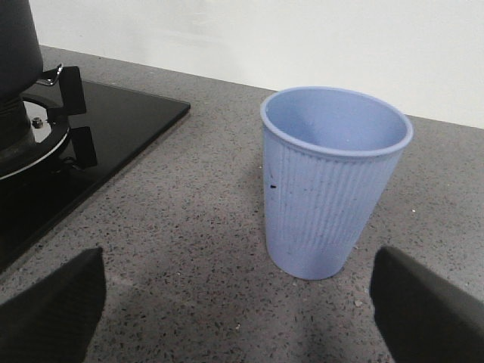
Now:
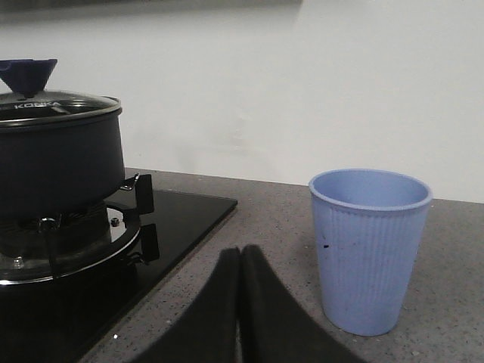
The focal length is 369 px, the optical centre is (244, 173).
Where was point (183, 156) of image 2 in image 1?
[132, 42]
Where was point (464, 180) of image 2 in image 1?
[446, 98]
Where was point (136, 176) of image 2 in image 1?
[59, 68]
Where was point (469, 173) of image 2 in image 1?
[453, 90]
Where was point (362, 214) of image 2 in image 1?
[319, 157]
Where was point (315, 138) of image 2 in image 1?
[289, 34]
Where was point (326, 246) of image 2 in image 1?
[273, 186]
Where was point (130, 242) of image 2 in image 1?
[53, 149]
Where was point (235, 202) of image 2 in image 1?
[188, 106]
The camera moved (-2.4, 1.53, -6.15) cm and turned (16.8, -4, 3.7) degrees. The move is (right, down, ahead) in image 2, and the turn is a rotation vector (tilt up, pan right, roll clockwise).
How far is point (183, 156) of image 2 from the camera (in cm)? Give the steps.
Match in image 1: (132, 42)
Lens distortion: small
Without the rotation = (132, 42) rotated by (-16.8, 4, -3.7) degrees = (161, 163)
Disparity in x = 161 - 183 = -22 px
Pixels from centre = 161 - 244 = -83 px
Depth = (focal length × move right - pixels from centre × move ahead) / disparity = (369 × (-2.4) - (-83) × (-6.15)) / (-22) = (-885.6 - 510.45) / (-22) = -1396.05 / (-22) = 63.5 cm
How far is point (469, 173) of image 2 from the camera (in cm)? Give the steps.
Match in image 1: (453, 90)
Lens distortion: small
Without the rotation = (453, 90) rotated by (-16.8, 4, -3.7) degrees = (480, 184)
Disparity in x = 480 - 469 = 11 px
Pixels from centre = 480 - 244 = 236 px
Depth = (focal length × move right - pixels from centre × move ahead) / disparity = (369 × (-2.4) - 236 × (-6.15)) / 11 = (-885.6 - (-1451.4)) / 11 = 565.8 / 11 = 51.4 cm
